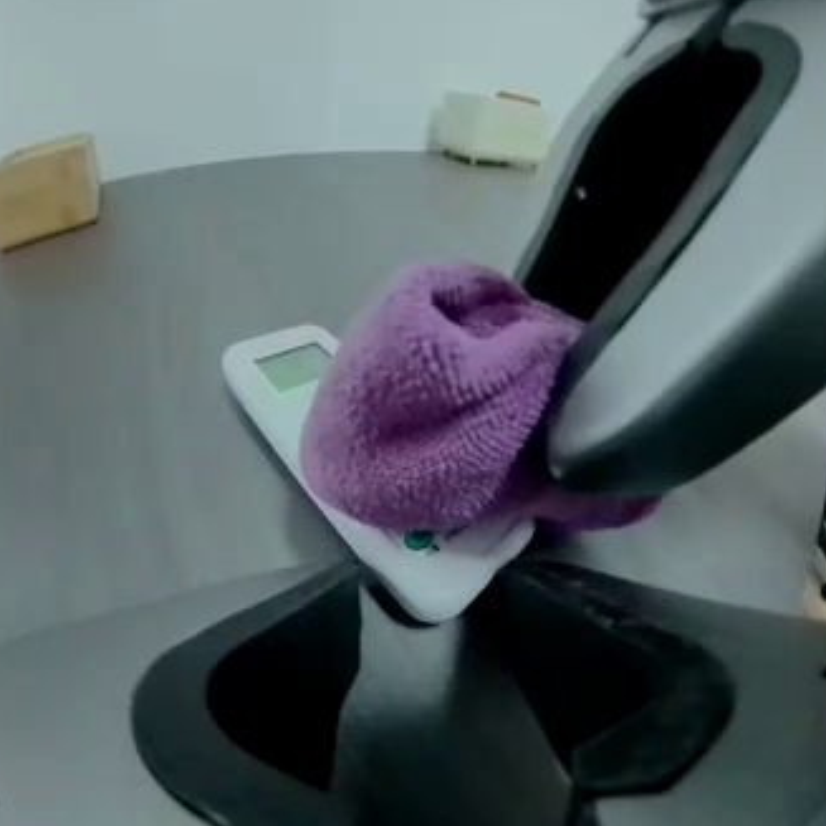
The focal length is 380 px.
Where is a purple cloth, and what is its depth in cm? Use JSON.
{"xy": [423, 433], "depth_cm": 6.8}
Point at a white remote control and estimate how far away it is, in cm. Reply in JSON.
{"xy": [433, 572], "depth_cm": 9.5}
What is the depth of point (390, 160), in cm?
60.1
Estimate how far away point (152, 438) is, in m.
0.131
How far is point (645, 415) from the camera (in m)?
0.052
